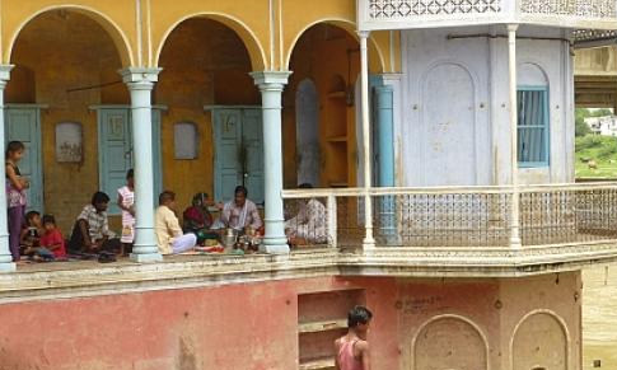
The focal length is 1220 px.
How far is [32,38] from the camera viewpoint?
15018 millimetres

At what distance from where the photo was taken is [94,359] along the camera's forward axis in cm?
1193

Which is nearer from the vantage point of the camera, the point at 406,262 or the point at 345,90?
the point at 406,262

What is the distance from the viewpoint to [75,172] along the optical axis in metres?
15.3

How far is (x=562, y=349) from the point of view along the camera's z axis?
14.3 meters

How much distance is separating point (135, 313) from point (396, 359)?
321cm

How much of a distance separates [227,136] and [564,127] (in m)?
4.42

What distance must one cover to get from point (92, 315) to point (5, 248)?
104cm

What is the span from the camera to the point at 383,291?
13691mm

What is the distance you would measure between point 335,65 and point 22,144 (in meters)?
4.20

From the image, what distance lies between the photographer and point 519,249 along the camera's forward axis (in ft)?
42.1

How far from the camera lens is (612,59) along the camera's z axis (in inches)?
1213

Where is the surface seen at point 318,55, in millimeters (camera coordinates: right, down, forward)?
(134, -1690, 15969)

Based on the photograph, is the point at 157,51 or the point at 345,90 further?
the point at 345,90

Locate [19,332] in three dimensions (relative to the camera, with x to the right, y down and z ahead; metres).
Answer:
(-2.68, 1.37, 11.49)

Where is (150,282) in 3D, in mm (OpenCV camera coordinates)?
(-1575, 981, 12295)

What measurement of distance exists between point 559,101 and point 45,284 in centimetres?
665

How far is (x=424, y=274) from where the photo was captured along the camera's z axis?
1306 centimetres

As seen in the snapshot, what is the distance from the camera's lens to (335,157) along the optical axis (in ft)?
52.1

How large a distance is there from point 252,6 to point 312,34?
277cm
